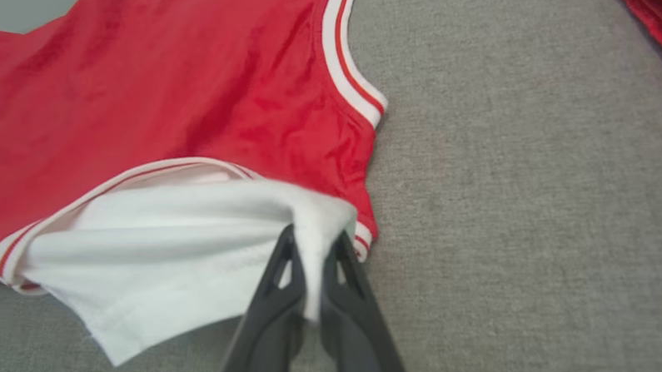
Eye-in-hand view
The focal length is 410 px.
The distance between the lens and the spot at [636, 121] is 176 mm.
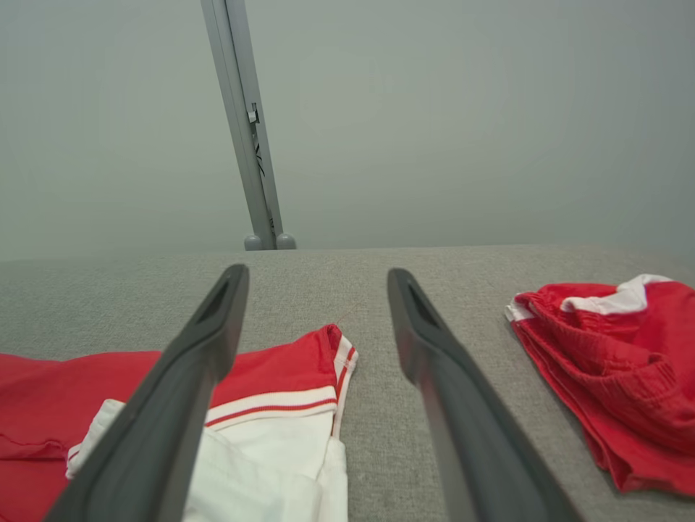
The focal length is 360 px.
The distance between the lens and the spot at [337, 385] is 235 mm.
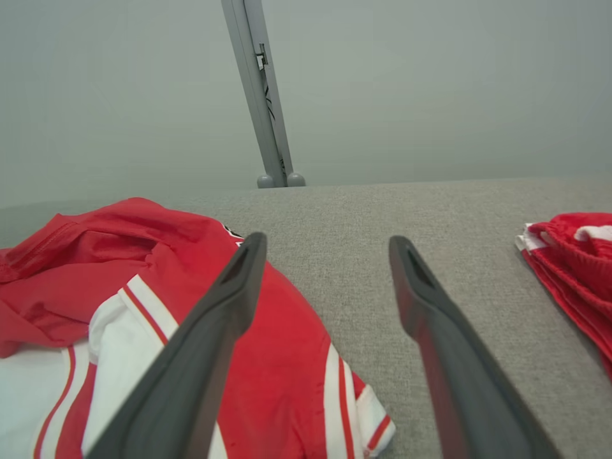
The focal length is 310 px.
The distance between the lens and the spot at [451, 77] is 523 mm.
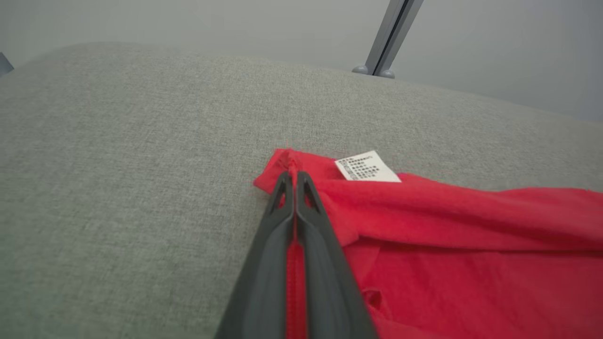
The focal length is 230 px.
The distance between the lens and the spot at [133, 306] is 108 mm.
